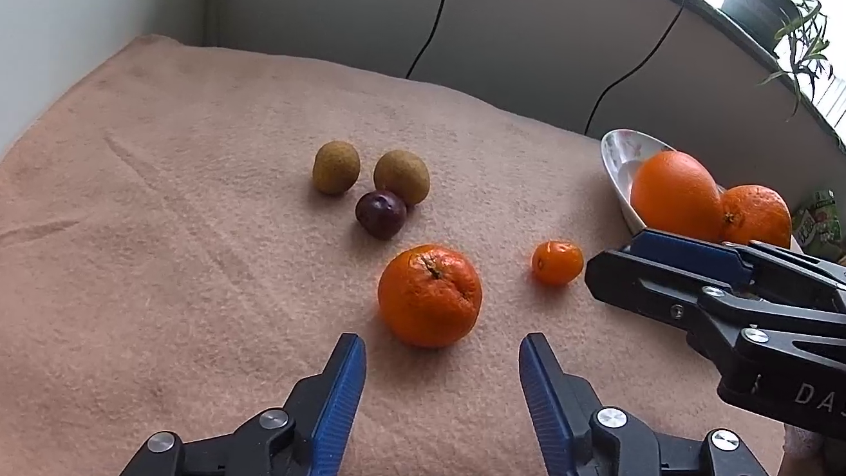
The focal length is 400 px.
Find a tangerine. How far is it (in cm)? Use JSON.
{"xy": [431, 290], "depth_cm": 14.2}
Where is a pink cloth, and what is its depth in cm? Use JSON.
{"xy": [152, 267], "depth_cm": 13.3}
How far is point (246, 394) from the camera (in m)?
0.12
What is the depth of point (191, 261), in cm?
14.3
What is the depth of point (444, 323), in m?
0.14
